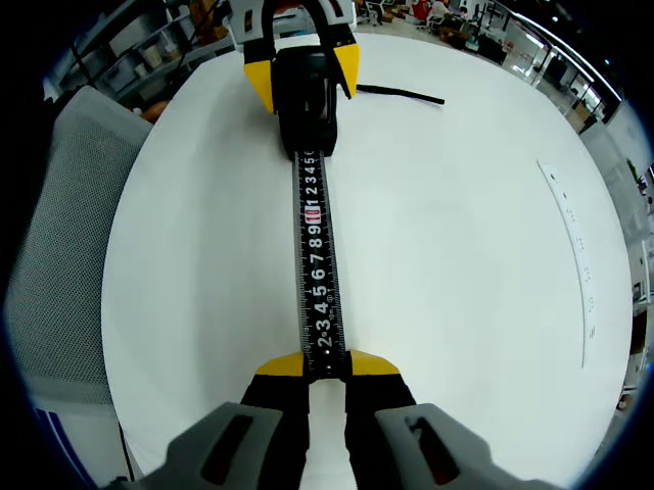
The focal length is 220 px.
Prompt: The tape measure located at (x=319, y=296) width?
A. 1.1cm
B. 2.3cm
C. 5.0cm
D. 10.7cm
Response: B.

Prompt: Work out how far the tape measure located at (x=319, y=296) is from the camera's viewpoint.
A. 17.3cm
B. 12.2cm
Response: B.

